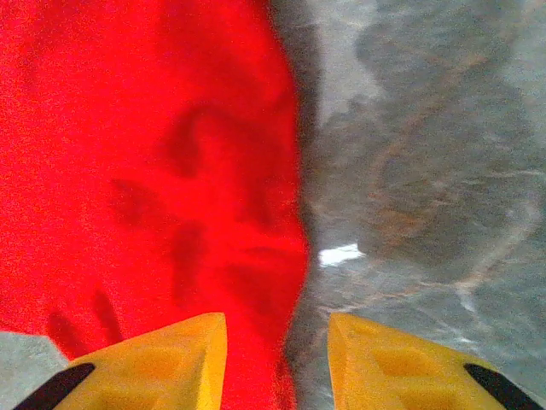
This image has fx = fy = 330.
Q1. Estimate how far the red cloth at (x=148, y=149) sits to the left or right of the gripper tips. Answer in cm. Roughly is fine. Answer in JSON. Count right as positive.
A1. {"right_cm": -4}

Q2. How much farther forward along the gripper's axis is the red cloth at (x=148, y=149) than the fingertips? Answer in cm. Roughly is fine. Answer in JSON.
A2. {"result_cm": 4}

